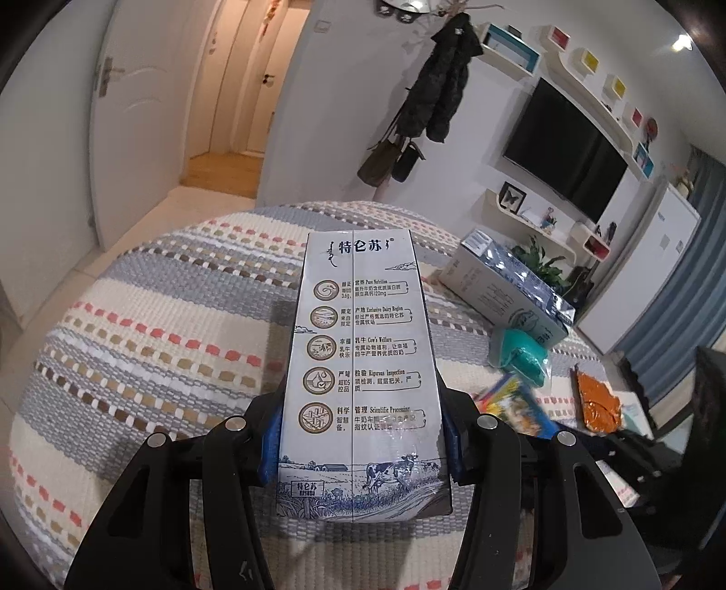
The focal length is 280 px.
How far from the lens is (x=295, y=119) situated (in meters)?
1.32

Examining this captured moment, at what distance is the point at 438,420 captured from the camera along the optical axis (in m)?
0.09

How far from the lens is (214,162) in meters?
2.22

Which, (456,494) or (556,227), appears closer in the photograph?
(456,494)

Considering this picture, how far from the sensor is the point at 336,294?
121 mm

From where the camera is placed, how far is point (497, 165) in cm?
146.6

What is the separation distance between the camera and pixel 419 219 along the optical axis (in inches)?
16.11

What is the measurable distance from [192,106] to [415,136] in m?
1.77

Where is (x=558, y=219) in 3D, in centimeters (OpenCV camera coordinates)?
(147.8, -61.2, 167.9)

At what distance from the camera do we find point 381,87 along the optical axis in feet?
3.94

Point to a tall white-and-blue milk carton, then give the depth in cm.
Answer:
(359,377), 9.8 cm

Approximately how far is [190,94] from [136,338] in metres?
2.25

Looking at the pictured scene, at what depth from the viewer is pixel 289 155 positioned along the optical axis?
1467mm

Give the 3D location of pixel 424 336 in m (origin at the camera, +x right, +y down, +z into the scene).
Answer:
(0.024, 0.014, 0.108)

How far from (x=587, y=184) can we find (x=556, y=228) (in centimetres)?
45.5

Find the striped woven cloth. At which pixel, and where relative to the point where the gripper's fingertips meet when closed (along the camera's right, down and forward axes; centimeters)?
[159, 345], offset (-12.1, -0.8, 0.2)

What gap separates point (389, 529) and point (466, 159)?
1771mm

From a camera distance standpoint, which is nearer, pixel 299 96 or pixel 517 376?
pixel 517 376

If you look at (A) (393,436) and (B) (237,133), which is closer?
(A) (393,436)
